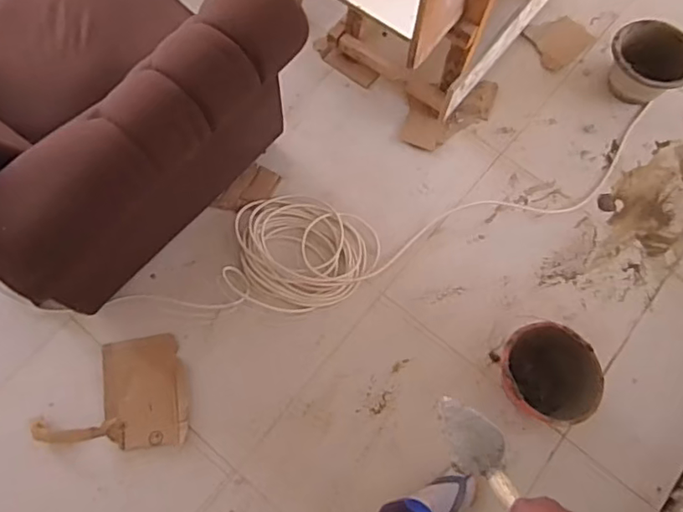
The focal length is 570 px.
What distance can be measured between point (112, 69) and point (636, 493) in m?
1.716

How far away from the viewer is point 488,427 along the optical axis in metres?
0.960

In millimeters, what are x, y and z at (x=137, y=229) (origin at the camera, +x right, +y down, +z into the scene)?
(-515, -67, 1445)

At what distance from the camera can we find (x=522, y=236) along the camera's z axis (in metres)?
1.725

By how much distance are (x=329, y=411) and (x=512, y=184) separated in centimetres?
89.0

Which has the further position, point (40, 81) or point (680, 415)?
point (680, 415)

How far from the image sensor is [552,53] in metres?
1.976

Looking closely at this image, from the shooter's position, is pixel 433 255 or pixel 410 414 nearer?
pixel 410 414

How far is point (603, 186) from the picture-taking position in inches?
70.67

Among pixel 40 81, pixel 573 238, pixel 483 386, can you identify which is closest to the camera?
pixel 40 81

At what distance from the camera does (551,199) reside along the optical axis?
1767mm

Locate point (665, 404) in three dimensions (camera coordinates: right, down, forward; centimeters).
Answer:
(88.5, 40.5, 156.0)

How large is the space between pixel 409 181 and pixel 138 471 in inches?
44.42

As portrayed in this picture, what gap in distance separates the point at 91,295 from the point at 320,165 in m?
0.808

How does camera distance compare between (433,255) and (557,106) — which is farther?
(557,106)

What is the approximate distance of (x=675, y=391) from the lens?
5.193ft

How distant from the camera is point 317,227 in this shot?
65.49 inches

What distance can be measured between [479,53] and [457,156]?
0.312 metres

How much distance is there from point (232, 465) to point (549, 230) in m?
1.129

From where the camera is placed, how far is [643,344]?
161.2 centimetres

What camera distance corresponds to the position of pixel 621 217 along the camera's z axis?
1762 millimetres

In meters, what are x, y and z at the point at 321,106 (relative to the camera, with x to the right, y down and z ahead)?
(-0.065, -0.497, 1.901)

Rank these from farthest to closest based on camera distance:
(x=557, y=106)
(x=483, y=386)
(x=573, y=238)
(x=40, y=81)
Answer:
1. (x=557, y=106)
2. (x=573, y=238)
3. (x=483, y=386)
4. (x=40, y=81)
